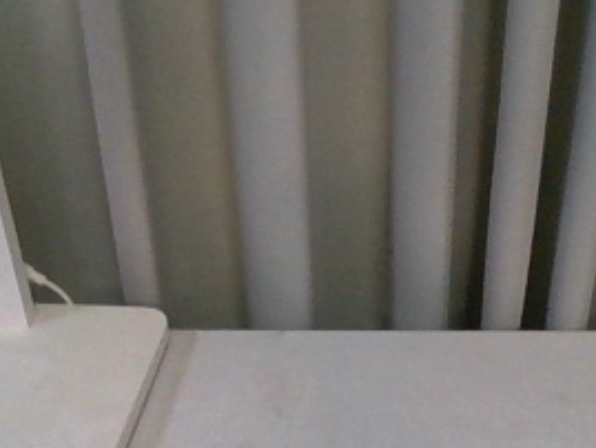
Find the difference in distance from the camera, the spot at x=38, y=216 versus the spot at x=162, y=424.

roughly 13 cm

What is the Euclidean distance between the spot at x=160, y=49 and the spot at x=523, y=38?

roughly 23 cm

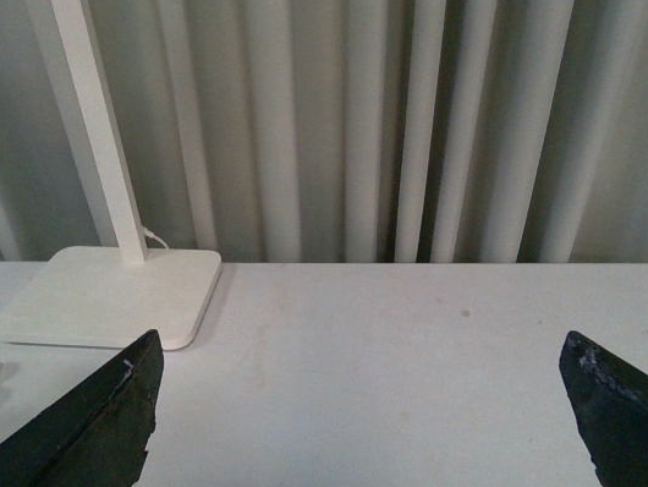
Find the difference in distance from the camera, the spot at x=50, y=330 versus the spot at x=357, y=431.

roughly 8 cm

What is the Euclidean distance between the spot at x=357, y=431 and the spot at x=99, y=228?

roughly 44 cm

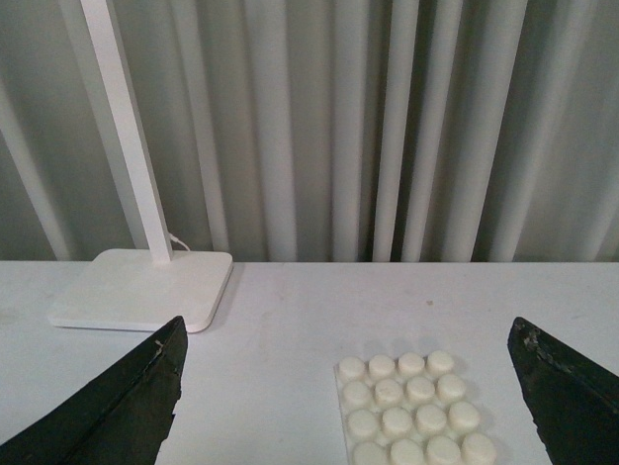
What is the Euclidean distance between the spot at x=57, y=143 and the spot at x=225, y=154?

roughly 26 cm

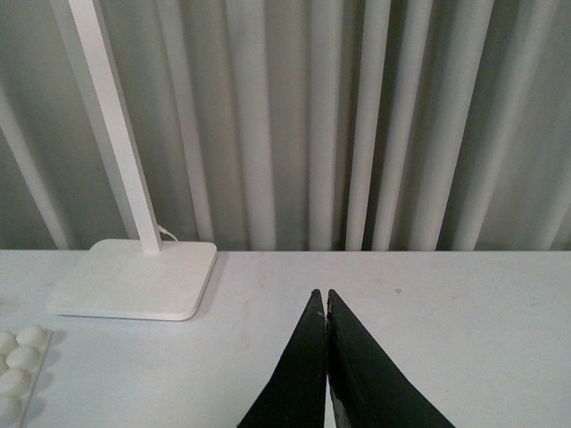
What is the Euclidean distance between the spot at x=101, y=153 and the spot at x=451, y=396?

roughly 59 cm

